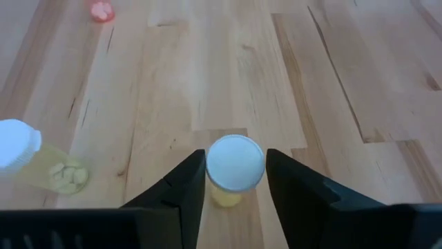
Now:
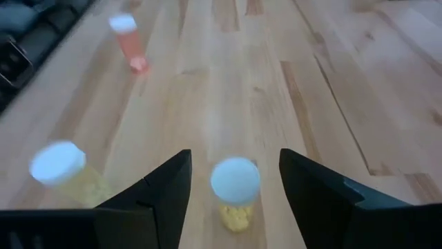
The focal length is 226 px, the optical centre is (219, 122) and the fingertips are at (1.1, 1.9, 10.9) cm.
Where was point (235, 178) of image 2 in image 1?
[233, 162]
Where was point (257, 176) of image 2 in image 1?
[260, 159]
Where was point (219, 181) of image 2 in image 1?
[214, 166]
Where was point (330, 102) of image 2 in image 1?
[325, 62]
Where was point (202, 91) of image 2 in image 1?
[182, 49]
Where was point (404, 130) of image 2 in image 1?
[398, 95]
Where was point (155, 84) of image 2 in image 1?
[124, 38]
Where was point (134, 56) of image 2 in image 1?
[96, 1]
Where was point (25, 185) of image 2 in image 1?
out of view
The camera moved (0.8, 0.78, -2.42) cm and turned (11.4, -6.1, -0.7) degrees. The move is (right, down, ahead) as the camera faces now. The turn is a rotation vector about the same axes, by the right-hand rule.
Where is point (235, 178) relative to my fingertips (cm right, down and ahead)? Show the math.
Same point in image 1: (233, 162)
Lens distortion: small
Without the rotation = (233, 162) rotated by (-11.4, 6.1, 0.7) degrees = (258, 212)
Disparity in y = 212 - 178 = 34 px
Pixels from centre = 212 - 122 = 90 px
Depth = (focal length · move down - pixels from centre · move ahead) / disparity = (226 · 0.78 - 90 · (-2.42)) / 34 = (176.28 - (-217.8)) / 34 = 394.08 / 34 = 11.6 cm
Right of the camera = (x - centre x) · depth / focal length = (235 - 219) · 11.6 / 226 = 0.8 cm
Down from the camera = (y - centre y) · depth / focal length = (178 - 122) · 11.6 / 226 = 2.9 cm
From the fingertips = (right, down, depth) - fingertips = (0.8, 2.9, 11.6) - (1.1, 1.9, 10.9) = (-0.3, 1.0, 0.7) cm
Is that point where the fingertips would close? maybe
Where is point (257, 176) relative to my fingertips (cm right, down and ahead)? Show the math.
Same point in image 1: (260, 159)
Lens distortion: small
Without the rotation = (260, 159) rotated by (-11.4, 6.1, 0.7) degrees = (288, 210)
Disparity in y = 210 - 176 = 34 px
Pixels from centre = 210 - 122 = 88 px
Depth = (focal length · move down - pixels from centre · move ahead) / disparity = (226 · 0.78 - 88 · (-2.42)) / 34 = (176.28 - (-212.96)) / 34 = 389.24 / 34 = 11.4 cm
Right of the camera = (x - centre x) · depth / focal length = (257 - 219) · 11.4 / 226 = 1.9 cm
Down from the camera = (y - centre y) · depth / focal length = (176 - 122) · 11.4 / 226 = 2.7 cm
From the fingertips = (right, down, depth) - fingertips = (1.9, 2.7, 11.4) - (1.1, 1.9, 10.9) = (0.8, 0.8, 0.5) cm
Is that point where the fingertips would close? yes
